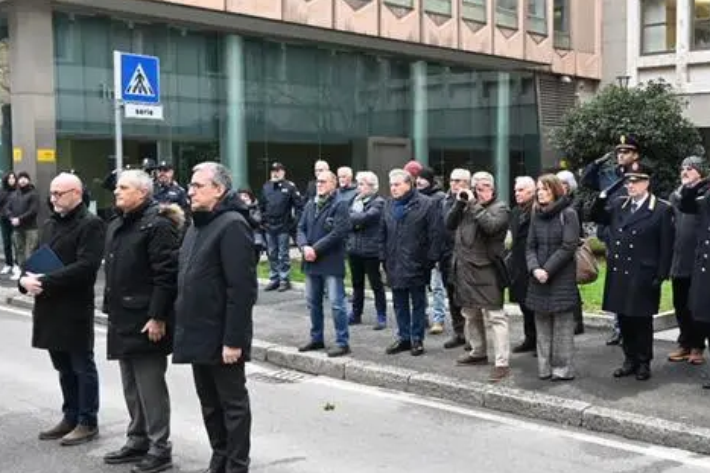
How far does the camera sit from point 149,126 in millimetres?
22771

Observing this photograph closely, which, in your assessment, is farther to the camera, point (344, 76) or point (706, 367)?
point (344, 76)

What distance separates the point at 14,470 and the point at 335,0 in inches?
781

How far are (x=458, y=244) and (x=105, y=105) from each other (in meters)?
14.7

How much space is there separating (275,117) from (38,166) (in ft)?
21.5

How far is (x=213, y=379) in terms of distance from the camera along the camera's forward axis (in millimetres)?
5793

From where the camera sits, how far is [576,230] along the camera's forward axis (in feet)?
26.4

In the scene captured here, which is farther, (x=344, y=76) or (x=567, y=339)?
(x=344, y=76)

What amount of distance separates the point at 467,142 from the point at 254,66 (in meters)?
8.86

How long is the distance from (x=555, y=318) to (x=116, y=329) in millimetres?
3896

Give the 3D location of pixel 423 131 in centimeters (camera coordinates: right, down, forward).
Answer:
(214, -325, 2897)

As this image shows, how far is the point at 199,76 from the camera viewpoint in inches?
925

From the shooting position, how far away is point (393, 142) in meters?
28.1

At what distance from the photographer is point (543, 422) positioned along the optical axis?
24.2ft

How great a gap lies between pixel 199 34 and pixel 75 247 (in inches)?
698

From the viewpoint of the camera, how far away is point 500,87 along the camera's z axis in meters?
31.7

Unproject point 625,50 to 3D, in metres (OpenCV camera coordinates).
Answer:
(9.73, -6.70, 32.80)

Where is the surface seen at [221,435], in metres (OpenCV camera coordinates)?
(-0.81, 1.23, 5.92)

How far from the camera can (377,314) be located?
37.9 ft

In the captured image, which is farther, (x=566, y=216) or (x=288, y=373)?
(x=288, y=373)

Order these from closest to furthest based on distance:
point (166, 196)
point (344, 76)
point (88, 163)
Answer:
point (166, 196), point (88, 163), point (344, 76)

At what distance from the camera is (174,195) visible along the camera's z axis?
1382 centimetres

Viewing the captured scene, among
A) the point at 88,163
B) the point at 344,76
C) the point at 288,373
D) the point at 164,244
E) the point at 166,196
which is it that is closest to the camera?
the point at 164,244
